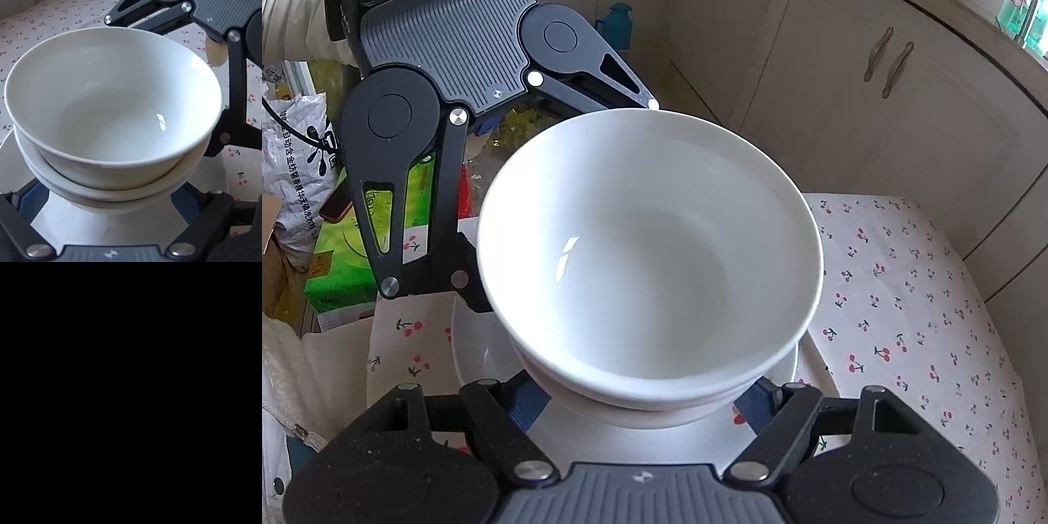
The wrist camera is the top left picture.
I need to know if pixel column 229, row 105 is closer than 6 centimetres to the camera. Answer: no
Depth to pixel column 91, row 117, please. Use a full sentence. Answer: From the viewpoint of this photo, pixel column 91, row 117 is 15.2 centimetres away.
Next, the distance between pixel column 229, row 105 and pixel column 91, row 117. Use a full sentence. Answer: The vector from pixel column 229, row 105 to pixel column 91, row 117 has a length of 8.5 centimetres.
